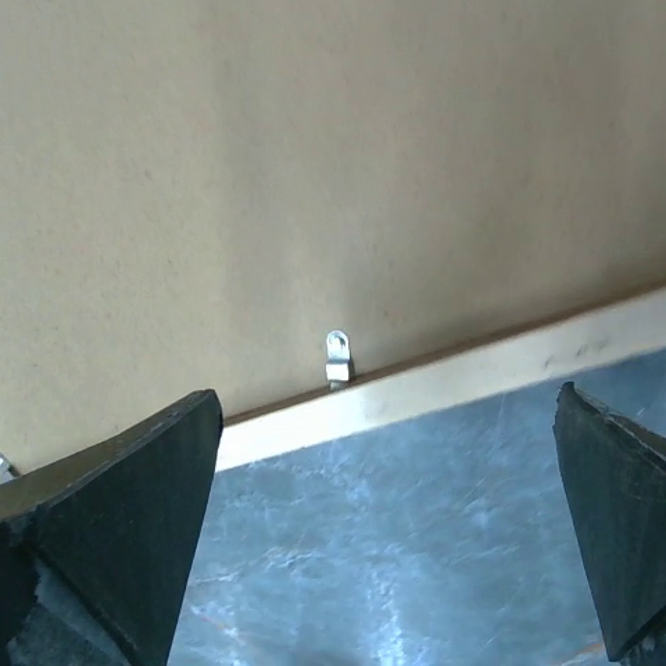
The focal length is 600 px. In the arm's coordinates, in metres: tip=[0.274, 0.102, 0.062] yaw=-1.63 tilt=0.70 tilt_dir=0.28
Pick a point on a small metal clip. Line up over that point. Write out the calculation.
Small metal clip: at (340, 368)
Spot straight below the gripper: (416, 366)
Error right in the picture ≈ -0.027 m
Error up in the picture ≈ -0.006 m
Picture right, in the arm's axes = (cos(yaw), sin(yaw)) = (cos(-1.63), sin(-1.63)) = (-0.059, -0.998)
Picture up, in the arm's axes = (-sin(yaw), cos(yaw)) = (0.998, -0.059)
Move = error right × picture right + error up × picture up = -0.027 × (-0.059, -0.998) + (-0.006) × (0.998, -0.059) = (-0.004, 0.027) m
Target = tip + move = (0.274, 0.102) + (-0.004, 0.027) = (0.270, 0.129) m
Length of the move = √((-0.004)² + 0.027²) = 0.027 m
Lined up to begin with (within 0.02 m)? 0.027 ≥ 0.02, so no
